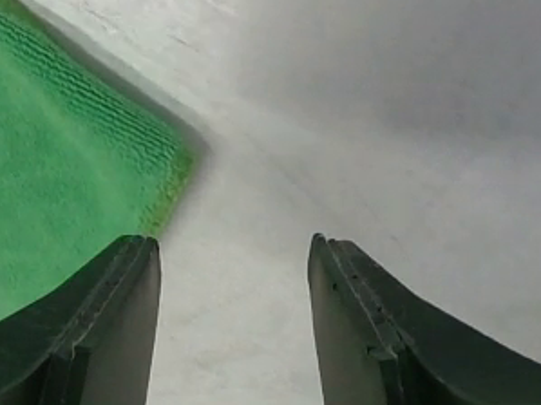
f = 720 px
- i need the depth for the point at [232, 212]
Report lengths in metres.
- 0.199 m
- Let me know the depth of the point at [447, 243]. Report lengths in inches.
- 7.6 in
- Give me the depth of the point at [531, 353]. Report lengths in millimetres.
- 213 mm
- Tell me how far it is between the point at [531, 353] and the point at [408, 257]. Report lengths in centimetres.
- 5.0 cm
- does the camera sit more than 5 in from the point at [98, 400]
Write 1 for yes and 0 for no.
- 0
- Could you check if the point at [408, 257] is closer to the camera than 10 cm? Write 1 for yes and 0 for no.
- 0
